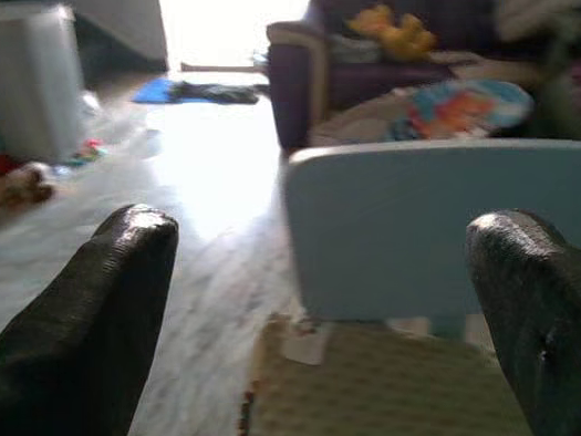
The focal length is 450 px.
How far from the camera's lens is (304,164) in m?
0.424

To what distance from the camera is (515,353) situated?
0.267ft

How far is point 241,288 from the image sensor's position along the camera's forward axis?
1.189 metres

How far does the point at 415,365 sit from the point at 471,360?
6.9cm

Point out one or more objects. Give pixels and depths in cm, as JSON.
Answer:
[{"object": "pillow", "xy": [377, 408], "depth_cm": 44.1}]

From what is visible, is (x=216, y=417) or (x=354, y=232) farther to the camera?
(x=216, y=417)

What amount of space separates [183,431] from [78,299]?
3.047 feet

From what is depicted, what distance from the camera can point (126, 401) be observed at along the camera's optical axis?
76 millimetres

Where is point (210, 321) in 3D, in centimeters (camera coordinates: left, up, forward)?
(19.2, -25.2, 110.0)

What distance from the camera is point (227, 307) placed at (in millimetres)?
1136

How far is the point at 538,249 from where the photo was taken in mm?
77

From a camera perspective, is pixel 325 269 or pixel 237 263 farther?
pixel 237 263

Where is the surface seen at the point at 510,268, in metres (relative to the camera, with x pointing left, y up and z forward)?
(-0.040, -0.009, 0.082)

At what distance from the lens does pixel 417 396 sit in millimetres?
451

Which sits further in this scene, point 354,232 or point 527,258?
point 354,232

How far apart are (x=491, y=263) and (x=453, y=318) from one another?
0.455 m

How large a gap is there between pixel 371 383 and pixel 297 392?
75 millimetres

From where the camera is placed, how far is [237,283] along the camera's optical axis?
1201mm
